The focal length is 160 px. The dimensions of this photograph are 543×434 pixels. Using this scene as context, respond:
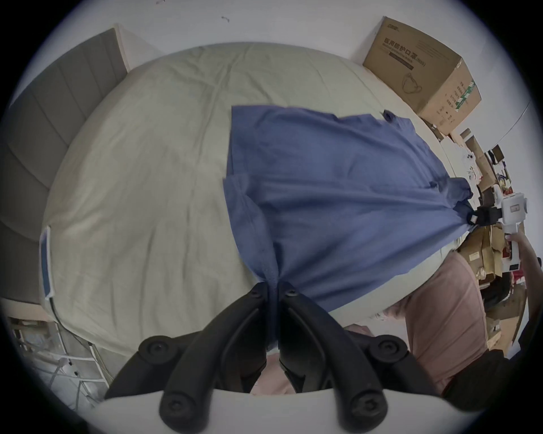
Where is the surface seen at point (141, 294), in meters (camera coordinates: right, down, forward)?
(-0.156, 0.092, 0.136)

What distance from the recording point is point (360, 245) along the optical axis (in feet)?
0.629

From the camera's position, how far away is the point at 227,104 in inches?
9.93

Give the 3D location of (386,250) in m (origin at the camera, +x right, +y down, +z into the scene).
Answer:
(0.170, 0.048, 0.195)

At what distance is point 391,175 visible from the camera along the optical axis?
0.794ft

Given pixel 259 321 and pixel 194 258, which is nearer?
pixel 259 321

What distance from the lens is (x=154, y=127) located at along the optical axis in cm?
21.9

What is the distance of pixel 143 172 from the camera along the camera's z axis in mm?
189

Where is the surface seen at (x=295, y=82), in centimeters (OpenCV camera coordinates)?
(6.2, -35.0, 31.8)

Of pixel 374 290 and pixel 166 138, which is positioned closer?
pixel 374 290

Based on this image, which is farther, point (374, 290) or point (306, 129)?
point (306, 129)

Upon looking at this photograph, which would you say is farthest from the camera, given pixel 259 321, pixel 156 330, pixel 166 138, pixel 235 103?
pixel 235 103

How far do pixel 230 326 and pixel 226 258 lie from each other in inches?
4.45

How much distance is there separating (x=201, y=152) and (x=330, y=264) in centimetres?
23.2

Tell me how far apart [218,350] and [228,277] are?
12.2cm

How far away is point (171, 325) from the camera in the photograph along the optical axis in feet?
0.431

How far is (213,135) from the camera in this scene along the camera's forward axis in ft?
0.728

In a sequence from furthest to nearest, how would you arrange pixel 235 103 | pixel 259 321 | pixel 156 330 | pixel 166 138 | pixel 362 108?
1. pixel 362 108
2. pixel 235 103
3. pixel 166 138
4. pixel 156 330
5. pixel 259 321

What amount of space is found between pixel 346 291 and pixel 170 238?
225 mm

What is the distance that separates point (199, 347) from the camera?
44mm

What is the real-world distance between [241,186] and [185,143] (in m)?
0.129

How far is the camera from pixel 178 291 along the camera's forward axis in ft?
0.482

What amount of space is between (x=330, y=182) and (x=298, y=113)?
142 millimetres
